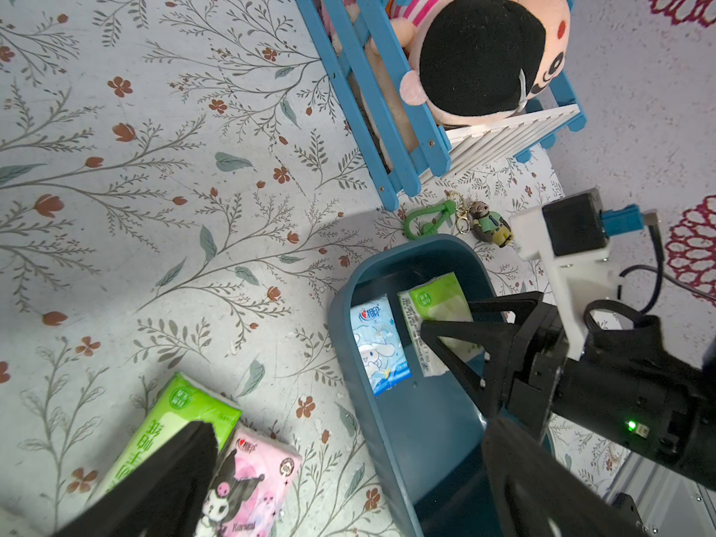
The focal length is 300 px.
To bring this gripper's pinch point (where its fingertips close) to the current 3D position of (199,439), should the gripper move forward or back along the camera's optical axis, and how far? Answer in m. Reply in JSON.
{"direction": "back", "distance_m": 0.017}

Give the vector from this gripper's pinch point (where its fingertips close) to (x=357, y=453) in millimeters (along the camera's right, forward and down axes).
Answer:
(0, 175, 106)

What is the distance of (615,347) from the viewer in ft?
0.642

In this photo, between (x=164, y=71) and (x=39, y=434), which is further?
(x=164, y=71)

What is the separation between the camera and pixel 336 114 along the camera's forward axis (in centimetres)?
35.2

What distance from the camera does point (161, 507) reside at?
6.2 cm

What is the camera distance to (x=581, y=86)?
0.526 meters

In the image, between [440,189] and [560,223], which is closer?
[560,223]

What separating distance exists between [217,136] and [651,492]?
69.7 cm

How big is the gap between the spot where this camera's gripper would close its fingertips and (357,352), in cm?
12.6

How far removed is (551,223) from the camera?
0.617ft

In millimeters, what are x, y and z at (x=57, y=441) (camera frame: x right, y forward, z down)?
(-190, 189, 103)

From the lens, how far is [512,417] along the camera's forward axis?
241 millimetres

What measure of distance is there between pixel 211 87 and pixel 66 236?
17.5 cm

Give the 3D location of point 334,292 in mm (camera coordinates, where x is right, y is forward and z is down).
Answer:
(-24, 297, 22)

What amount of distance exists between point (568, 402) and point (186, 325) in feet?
0.910

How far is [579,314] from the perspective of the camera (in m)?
0.194

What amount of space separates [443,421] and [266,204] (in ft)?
0.894

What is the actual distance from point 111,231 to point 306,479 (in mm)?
239

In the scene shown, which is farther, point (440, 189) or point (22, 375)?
point (440, 189)

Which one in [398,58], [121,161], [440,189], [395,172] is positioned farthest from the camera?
[440,189]

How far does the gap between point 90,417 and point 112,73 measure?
25.8 centimetres

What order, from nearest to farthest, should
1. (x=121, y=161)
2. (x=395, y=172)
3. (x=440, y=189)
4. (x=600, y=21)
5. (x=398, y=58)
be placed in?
(x=121, y=161) < (x=398, y=58) < (x=395, y=172) < (x=440, y=189) < (x=600, y=21)

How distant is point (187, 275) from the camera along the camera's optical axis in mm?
244

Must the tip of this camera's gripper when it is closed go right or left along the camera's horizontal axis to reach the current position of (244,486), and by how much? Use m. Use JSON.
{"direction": "left", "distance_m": 0.076}

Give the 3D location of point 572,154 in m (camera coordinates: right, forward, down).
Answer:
(0.401, 0.558, -0.200)

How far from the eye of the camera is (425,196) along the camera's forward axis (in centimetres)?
38.4
